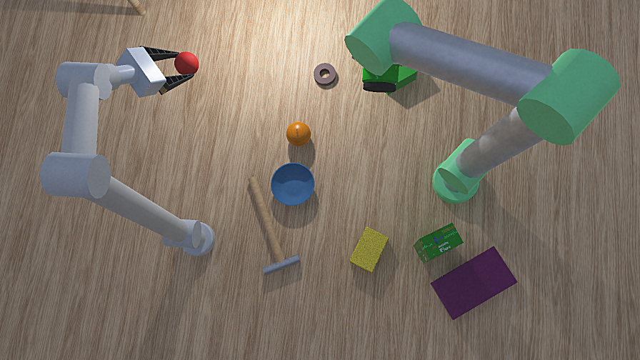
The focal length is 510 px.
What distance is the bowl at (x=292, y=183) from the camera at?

1.56 meters

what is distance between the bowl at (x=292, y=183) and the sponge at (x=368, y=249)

0.31 meters

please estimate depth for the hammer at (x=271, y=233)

1.51 meters

